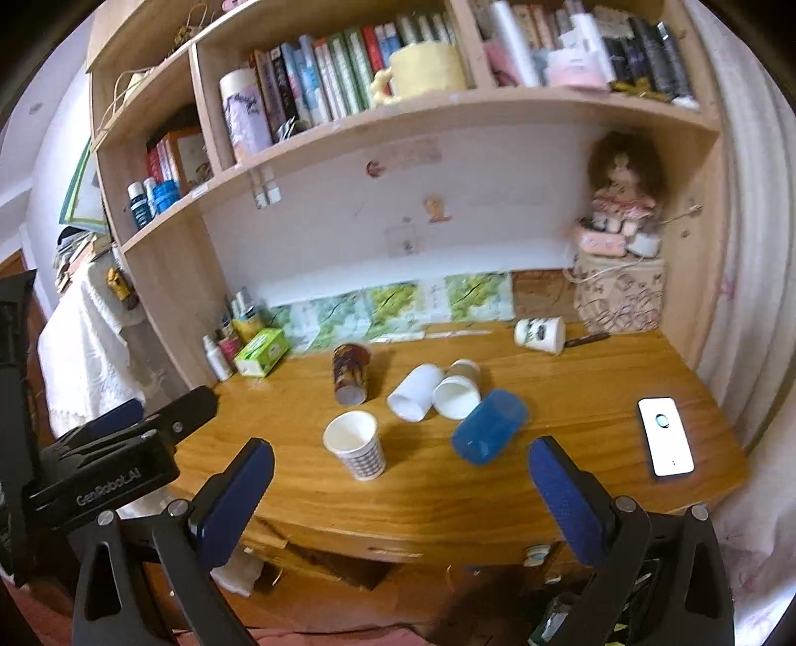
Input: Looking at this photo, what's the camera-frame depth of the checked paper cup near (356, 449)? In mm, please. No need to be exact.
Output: 361
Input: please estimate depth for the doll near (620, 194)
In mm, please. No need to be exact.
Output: 424
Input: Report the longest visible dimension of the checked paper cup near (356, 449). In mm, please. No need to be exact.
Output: 100
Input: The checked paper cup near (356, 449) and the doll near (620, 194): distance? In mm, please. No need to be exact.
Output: 640
